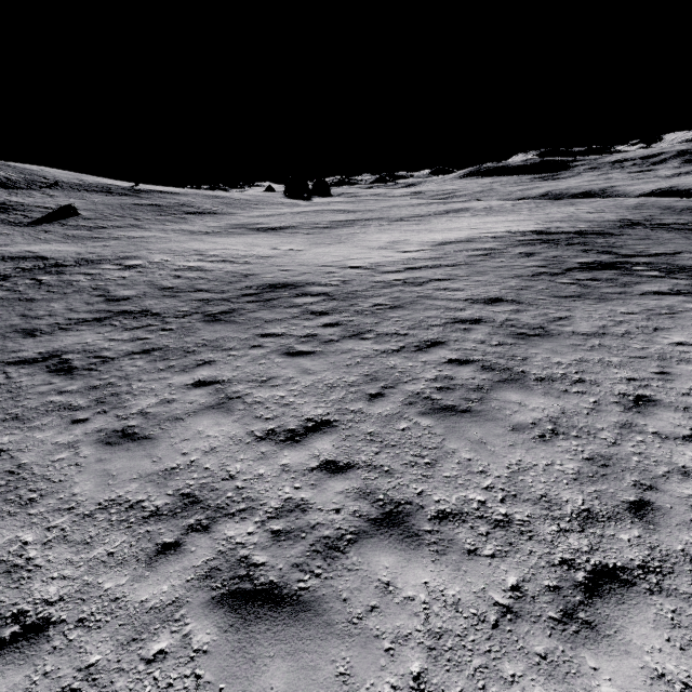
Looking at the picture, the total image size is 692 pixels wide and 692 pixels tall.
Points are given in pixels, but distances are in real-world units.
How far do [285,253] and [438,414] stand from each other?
1809 centimetres

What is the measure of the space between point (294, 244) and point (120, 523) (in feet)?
74.0

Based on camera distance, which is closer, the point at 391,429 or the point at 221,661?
the point at 221,661

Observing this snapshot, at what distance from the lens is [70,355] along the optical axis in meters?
9.55

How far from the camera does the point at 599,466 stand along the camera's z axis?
16.1ft

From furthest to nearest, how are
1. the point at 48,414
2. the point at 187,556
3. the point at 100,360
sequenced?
1. the point at 100,360
2. the point at 48,414
3. the point at 187,556

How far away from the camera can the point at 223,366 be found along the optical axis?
851 centimetres

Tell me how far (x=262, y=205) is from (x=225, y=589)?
6127 centimetres

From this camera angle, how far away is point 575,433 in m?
5.55

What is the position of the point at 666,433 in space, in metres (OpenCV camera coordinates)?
(5.02, 1.36, 5.42)

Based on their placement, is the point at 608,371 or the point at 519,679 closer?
the point at 519,679

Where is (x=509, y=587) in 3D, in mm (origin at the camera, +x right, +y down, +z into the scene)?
(1676, 2472, 3539)

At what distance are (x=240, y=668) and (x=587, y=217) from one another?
36.1 meters

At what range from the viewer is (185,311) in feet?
40.6

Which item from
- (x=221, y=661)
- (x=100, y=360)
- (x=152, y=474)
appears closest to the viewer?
(x=221, y=661)

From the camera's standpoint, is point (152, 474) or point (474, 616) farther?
point (152, 474)

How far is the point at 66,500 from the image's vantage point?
4.98m

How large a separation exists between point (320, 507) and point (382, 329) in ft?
20.0

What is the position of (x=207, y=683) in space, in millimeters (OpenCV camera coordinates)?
(-1203, 2926, 2996)

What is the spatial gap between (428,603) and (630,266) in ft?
57.5

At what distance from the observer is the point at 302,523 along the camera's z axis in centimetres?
437

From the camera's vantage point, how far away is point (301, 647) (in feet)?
10.5

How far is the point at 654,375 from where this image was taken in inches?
274
